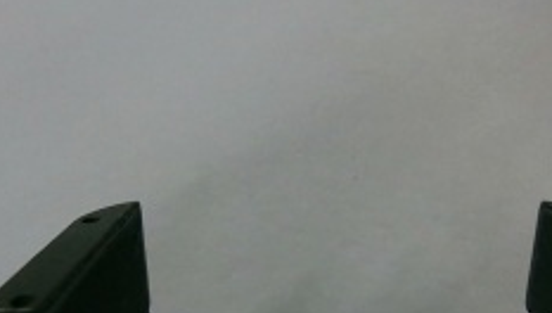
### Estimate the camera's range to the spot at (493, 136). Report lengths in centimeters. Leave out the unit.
14.2

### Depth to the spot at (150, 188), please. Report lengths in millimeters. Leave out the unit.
156

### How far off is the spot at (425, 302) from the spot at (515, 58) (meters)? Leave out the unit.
0.081

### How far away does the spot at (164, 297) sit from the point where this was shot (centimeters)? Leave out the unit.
13.7

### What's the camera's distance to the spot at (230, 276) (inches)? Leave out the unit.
5.4

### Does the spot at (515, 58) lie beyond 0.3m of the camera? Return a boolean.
false

